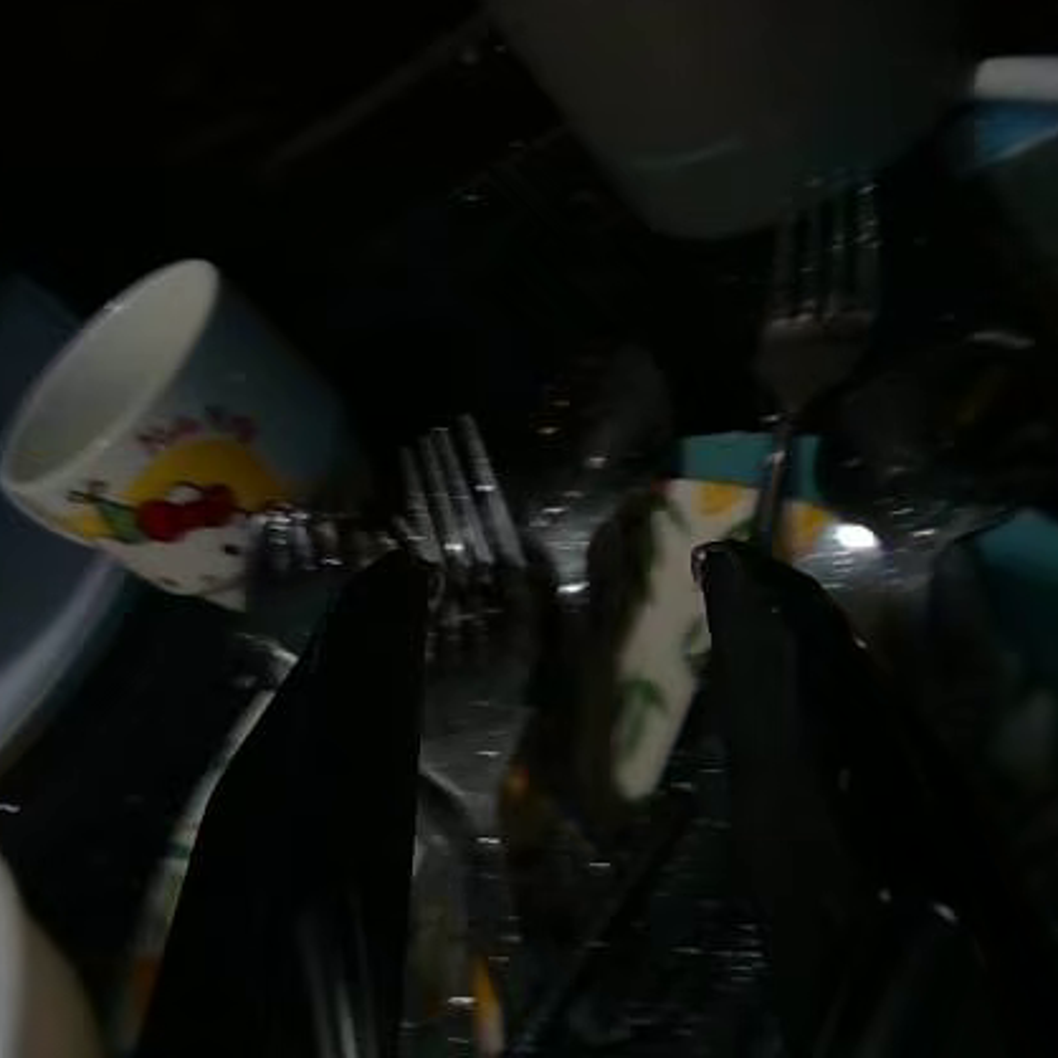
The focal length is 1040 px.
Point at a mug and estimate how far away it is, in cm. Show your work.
Pixel: (175, 423)
Edges: (102, 548), (260, 318)
Size in the image = √((260 - 102)² + (548 - 318)²) = 279 px
Real size ≈ 7.7 cm
Distance from the camera = focal length × real size / size in the image = 1040 × 7.7 / 279 = 28.7 cm
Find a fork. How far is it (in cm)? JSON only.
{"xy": [828, 246], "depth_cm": 25.6}
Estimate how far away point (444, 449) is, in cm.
24.0
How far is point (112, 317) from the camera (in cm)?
31.8
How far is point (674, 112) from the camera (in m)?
0.270
